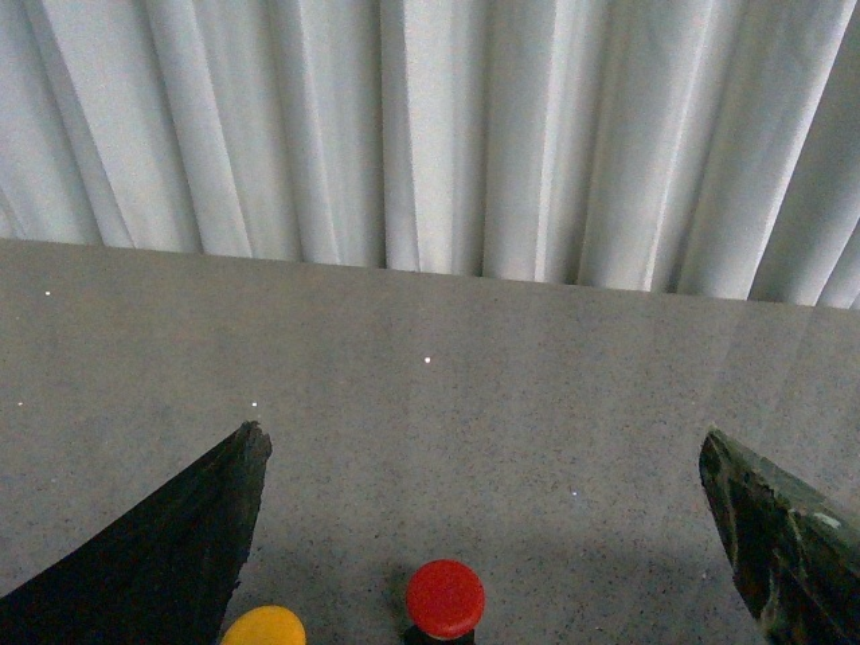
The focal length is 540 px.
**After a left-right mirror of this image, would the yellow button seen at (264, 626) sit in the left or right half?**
right

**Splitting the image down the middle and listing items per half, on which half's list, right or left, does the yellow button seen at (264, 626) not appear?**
right

